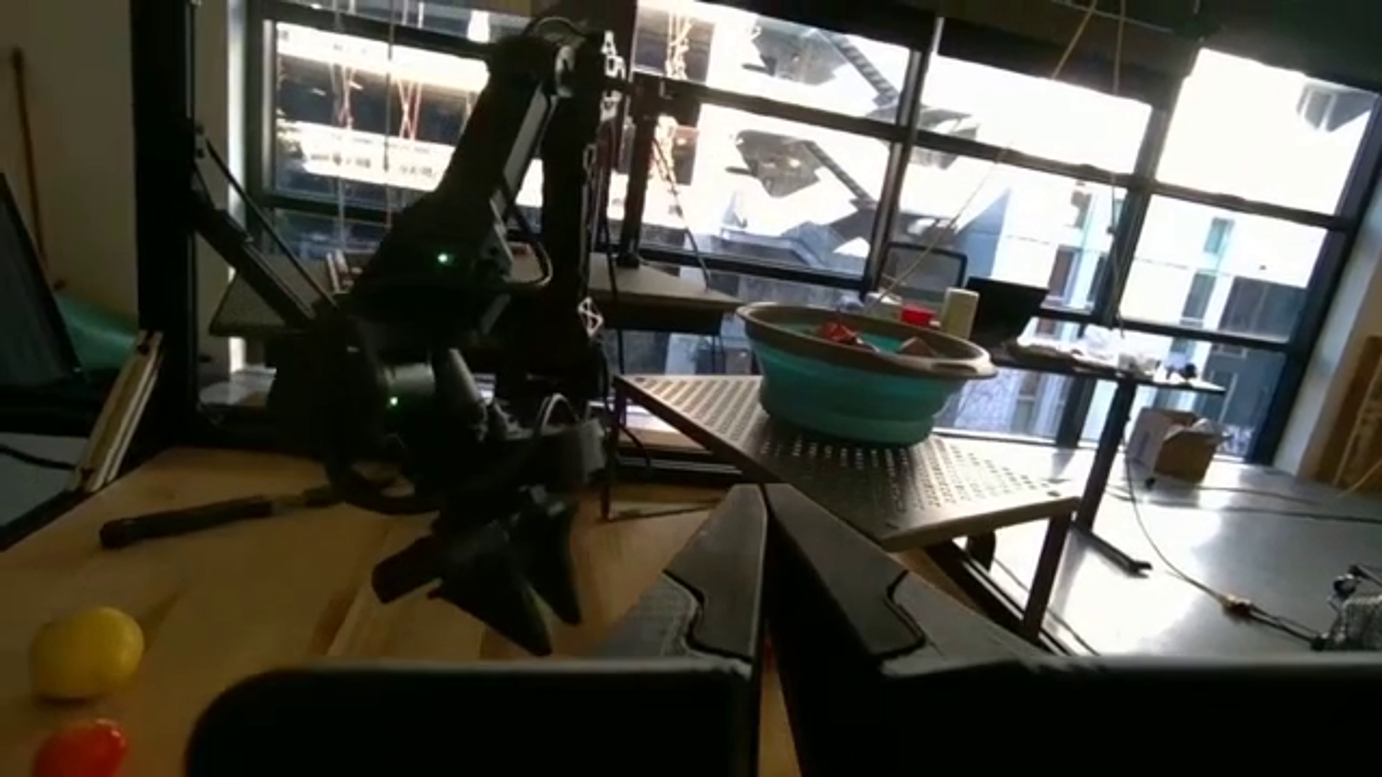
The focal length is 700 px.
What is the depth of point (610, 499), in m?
0.670
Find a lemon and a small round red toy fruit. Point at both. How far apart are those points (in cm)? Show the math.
Lemon: at (89, 644), depth ≈ 34.7 cm
Small round red toy fruit: at (74, 741), depth ≈ 30.0 cm
Difference in the image plane ≈ 4.4 cm
Depth difference = 34.7 - 30.0 = 4.7 cm
Straight-line distance = sqrt(difference in the image plane^2 + depth difference^2) = sqrt(4.4^2 + 4.7^2) = 6.4 cm
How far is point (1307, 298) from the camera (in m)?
4.191
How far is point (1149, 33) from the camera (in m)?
3.629
